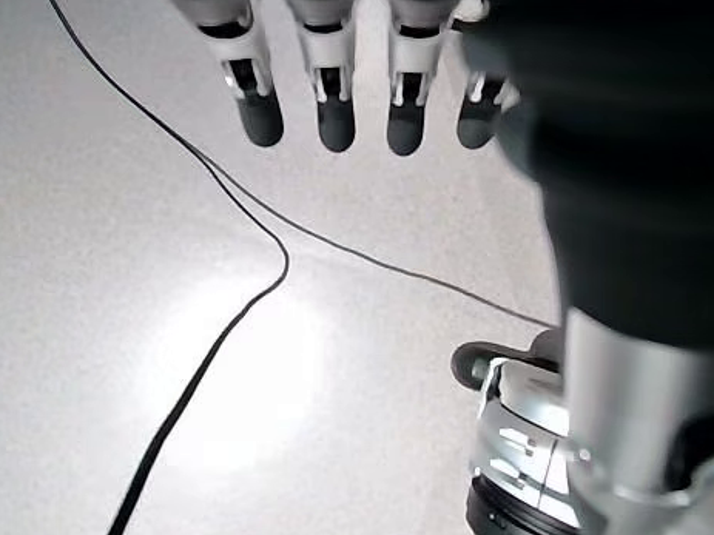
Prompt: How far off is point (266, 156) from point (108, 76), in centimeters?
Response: Estimated: 27.9 cm.

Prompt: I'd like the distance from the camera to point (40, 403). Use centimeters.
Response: 64.6 cm or so.

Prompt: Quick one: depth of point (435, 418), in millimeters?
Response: Estimated at 575 mm.

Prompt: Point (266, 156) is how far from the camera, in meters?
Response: That's 0.691 m.

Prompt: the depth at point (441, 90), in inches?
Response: Approximately 26.7 in.

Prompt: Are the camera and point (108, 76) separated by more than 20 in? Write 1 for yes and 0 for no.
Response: 1

